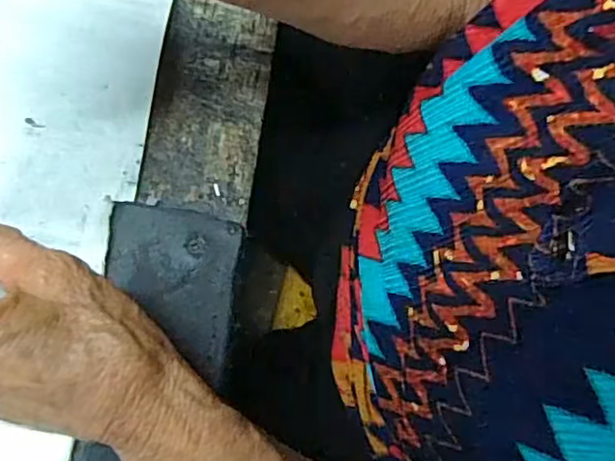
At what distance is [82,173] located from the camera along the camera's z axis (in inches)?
10.63

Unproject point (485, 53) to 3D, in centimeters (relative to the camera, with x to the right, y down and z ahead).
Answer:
(6.7, -6.7, 24.6)

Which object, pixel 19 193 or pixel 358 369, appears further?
pixel 358 369

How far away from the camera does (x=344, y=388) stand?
1.111 ft

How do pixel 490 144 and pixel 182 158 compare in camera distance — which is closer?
pixel 490 144

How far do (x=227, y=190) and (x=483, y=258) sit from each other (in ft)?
0.379

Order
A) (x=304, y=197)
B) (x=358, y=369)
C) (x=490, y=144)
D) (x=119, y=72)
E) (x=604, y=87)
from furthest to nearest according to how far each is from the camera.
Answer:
(x=304, y=197) > (x=358, y=369) > (x=119, y=72) > (x=490, y=144) > (x=604, y=87)

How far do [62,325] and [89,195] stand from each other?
9.6cm

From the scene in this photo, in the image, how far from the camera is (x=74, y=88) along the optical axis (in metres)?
0.278

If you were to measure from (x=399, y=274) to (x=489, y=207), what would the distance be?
6.6 cm

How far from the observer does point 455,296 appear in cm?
26.3

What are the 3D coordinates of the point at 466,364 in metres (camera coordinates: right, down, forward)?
(0.064, 0.055, 0.259)

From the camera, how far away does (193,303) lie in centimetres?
25.6

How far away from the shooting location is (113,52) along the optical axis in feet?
0.944

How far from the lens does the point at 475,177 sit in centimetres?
25.8

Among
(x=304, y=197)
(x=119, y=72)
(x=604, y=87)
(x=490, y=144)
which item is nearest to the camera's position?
(x=604, y=87)

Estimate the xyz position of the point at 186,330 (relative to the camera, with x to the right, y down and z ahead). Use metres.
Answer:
(-0.050, 0.041, 0.252)

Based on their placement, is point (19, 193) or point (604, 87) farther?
point (19, 193)

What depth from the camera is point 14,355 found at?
17.7 cm

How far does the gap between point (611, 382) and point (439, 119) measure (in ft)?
0.399

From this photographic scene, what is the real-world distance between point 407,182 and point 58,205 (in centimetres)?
15.7

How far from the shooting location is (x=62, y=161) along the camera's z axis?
0.884 ft

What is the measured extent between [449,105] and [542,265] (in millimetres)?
76
